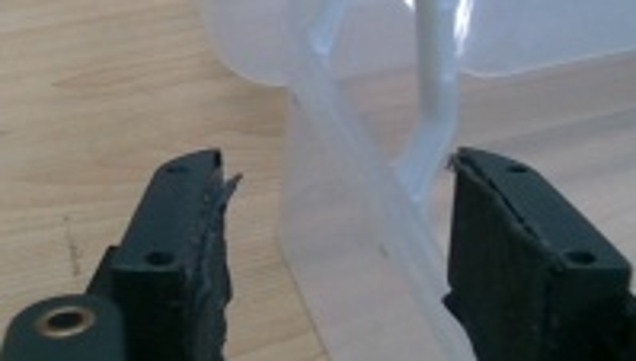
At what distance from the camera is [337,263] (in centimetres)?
23.8

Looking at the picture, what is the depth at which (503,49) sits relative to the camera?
162mm

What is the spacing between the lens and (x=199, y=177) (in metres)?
0.094

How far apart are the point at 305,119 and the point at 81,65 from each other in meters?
0.161

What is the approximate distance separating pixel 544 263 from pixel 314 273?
179mm

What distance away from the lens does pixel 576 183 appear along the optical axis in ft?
1.042

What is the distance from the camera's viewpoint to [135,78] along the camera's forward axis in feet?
1.080

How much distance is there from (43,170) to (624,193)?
0.254m

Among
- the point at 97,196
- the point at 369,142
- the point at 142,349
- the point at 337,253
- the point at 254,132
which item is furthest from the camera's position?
the point at 254,132

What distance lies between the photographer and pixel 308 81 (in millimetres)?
196

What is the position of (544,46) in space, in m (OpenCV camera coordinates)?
(0.053, -0.032, 0.166)

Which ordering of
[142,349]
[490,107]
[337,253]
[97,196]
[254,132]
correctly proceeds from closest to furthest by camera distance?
[142,349], [337,253], [97,196], [254,132], [490,107]

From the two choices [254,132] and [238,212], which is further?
[254,132]

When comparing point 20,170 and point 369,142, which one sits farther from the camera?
point 20,170

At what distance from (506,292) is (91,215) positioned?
0.720 ft

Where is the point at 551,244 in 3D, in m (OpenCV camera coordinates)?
(0.026, 0.007, 0.079)

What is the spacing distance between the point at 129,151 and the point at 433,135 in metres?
0.172

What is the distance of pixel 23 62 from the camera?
1.074ft

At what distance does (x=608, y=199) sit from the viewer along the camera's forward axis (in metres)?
0.313

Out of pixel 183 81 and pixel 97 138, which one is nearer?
pixel 97 138

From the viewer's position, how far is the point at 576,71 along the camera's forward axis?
1.224 ft

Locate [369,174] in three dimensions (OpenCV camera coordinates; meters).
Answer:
(0.012, -0.002, 0.172)
